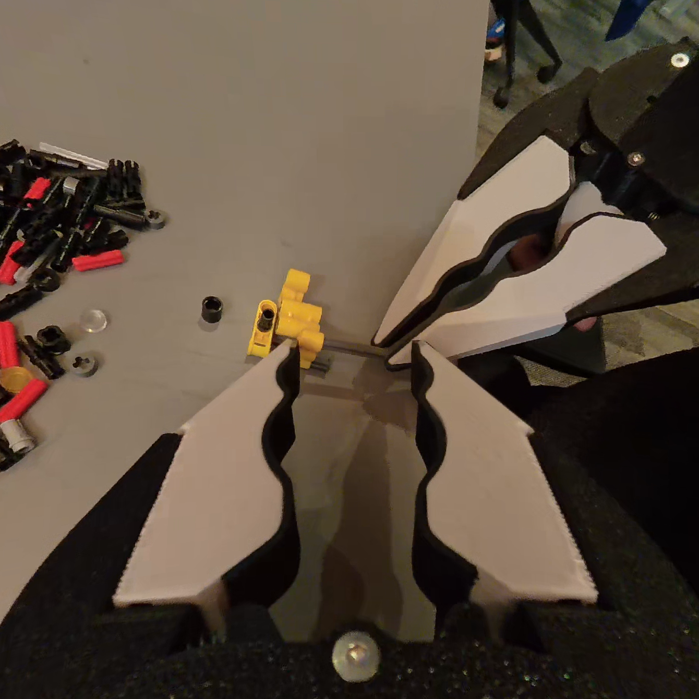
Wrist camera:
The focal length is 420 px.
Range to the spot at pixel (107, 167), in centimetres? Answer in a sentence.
The range from the camera to the spot at pixel (107, 167) is 18 cm.
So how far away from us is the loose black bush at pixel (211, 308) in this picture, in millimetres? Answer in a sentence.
The loose black bush at pixel (211, 308) has a depth from the camera of 167 mm.
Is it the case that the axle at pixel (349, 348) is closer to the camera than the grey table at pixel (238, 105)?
yes
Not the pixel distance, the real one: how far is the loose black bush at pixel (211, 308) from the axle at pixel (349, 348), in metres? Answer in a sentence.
The direct distance between the loose black bush at pixel (211, 308) and the axle at pixel (349, 348) works out to 0.06 m.
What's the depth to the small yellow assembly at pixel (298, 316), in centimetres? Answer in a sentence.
From where the picture was taken, the small yellow assembly at pixel (298, 316) is about 16 cm away.
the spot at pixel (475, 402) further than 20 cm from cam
no
